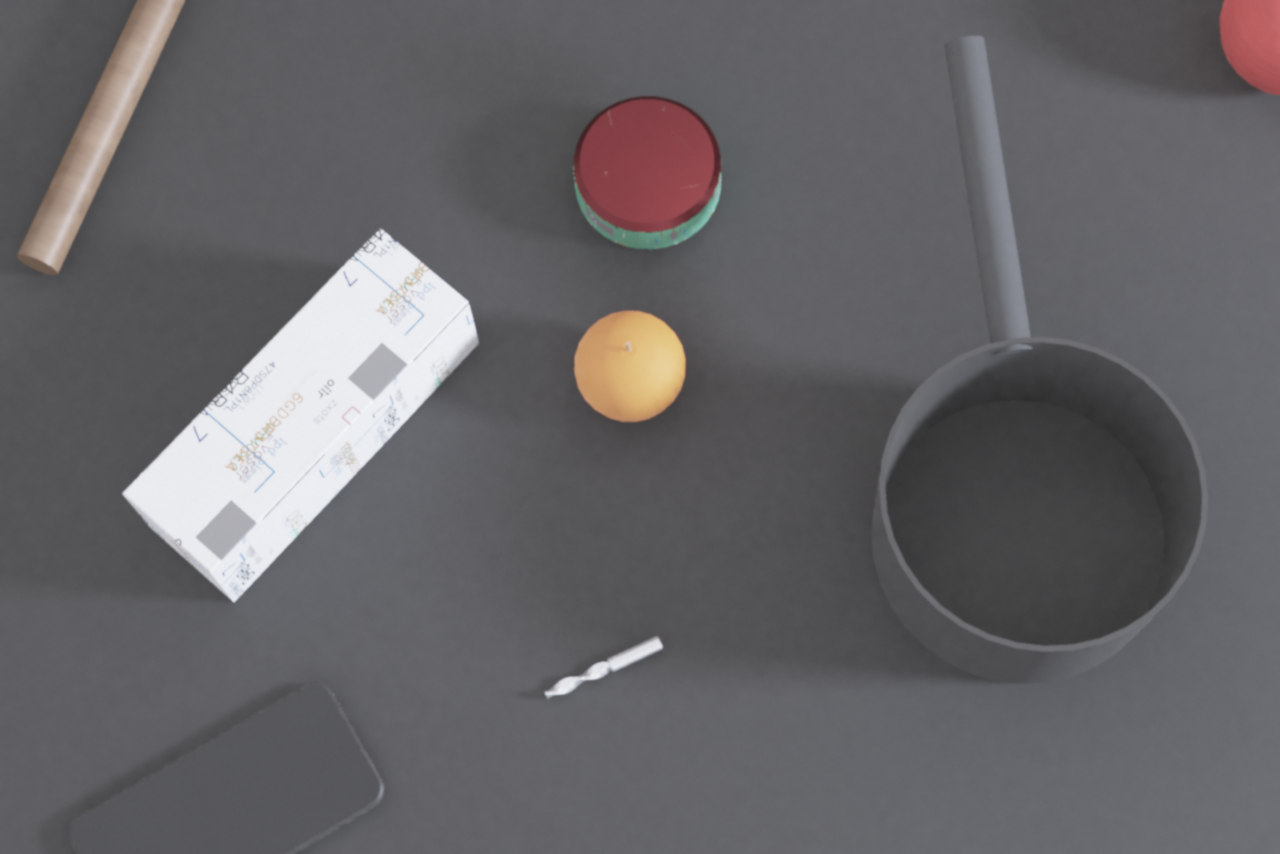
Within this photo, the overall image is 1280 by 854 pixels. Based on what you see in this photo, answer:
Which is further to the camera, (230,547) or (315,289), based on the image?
(315,289)

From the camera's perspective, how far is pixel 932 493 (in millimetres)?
1343

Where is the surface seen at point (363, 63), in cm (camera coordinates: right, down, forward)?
(-16.5, -21.7, 143.5)

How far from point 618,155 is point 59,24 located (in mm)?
356

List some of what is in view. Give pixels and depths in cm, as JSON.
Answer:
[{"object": "can", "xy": [647, 172], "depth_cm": 137.2}]

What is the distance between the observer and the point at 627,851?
50.83 inches

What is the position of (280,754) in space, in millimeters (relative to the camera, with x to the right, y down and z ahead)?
(-195, 178, 1303)

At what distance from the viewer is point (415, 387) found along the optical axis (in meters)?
1.340

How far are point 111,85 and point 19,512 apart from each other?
0.841 ft

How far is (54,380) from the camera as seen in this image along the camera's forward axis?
1.379 metres

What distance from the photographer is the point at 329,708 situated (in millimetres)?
1310

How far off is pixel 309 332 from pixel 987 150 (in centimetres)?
37.9

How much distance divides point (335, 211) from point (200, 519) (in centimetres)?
22.3

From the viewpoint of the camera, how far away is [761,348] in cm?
137.5

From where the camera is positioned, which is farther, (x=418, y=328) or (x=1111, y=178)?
(x=1111, y=178)

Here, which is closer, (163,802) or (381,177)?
(163,802)

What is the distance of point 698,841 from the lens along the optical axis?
50.86 inches

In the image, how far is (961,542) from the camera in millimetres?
1334
